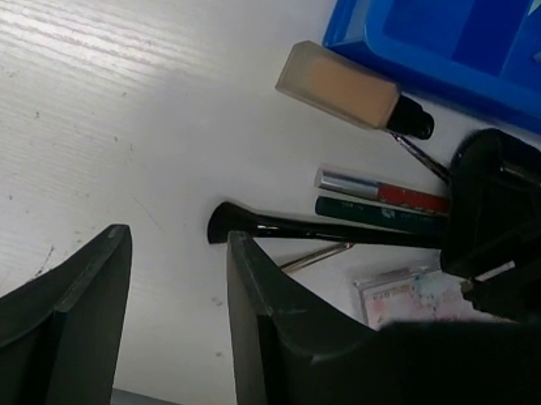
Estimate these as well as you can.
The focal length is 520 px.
**For the next grasp on the dark green pencil, shift left or shift right? Tell me briefly.**
Right, no doubt.

**how far is the dark green pencil in front of gripper along the direction its pointing
Report lengths in inches. Tell me briefly.**
4.8 in.

